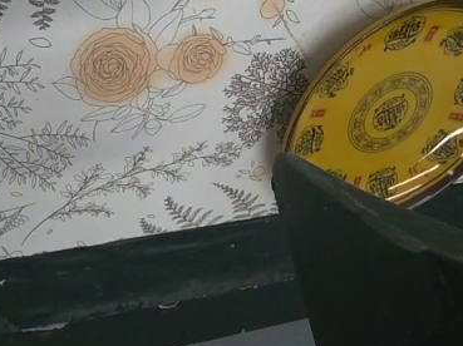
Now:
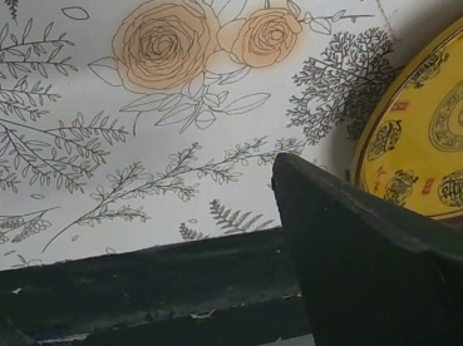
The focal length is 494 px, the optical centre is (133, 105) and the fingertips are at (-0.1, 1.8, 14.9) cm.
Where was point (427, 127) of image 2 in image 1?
[346, 131]
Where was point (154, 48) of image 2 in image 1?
[105, 68]
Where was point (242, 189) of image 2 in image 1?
[192, 188]
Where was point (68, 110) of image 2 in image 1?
[38, 120]
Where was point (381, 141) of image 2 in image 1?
[307, 143]
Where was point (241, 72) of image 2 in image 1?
[179, 86]
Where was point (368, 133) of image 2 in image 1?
[289, 136]
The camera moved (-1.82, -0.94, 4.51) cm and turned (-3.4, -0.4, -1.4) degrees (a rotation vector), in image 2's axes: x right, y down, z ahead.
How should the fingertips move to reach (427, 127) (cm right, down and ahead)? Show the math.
Same point in image 1: (346, 131)
Lens distortion: small
Corrected for the turn = (346, 131) rotated by (3.4, 0.4, 1.4) degrees = (349, 107)
Shift in x = 349 - 427 = -78 px
Pixels from centre = 349 - 133 = 216 px
Depth = (focal length * move right - pixels from centre * move ahead) / shift = (494 * (-1.82) - 216 * 4.51) / (-78) = (-899.08 - 974.16) / (-78) = -1873.24 / (-78) = 24.0 cm
Right of the camera ~ 14.5 cm
Down from the camera ~ 1.1 cm
Offset = (right, down, depth) - fingertips = (14.5, 1.1, 24.0) - (-0.1, 1.8, 14.9) = (14.6, -0.7, 9.1) cm
Between the fingers? no
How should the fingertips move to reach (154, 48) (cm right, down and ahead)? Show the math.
Same point in image 1: (105, 68)
Lens distortion: small
Corrected for the turn = (105, 68) rotated by (3.4, 0.4, 1.4) degrees = (110, 38)
Shift in x = 110 - 154 = -44 px
Pixels from centre = 110 - 133 = -23 px
Depth = (focal length * move right - pixels from centre * move ahead) / shift = (494 * (-1.82) - (-23) * 4.51) / (-44) = (-899.08 - (-103.73)) / (-44) = -795.35 / (-44) = 18.1 cm
Right of the camera = (x - centre x) * depth / focal length = (154 - 133) * 18.1 / 494 = 0.8 cm
Down from the camera = (y - centre y) * depth / focal length = (48 - 105) * 18.1 / 494 = -2.1 cm
Offset = (right, down, depth) - fingertips = (0.8, -2.1, 18.1) - (-0.1, 1.8, 14.9) = (0.9, -3.9, 3.2) cm
Between the fingers? no
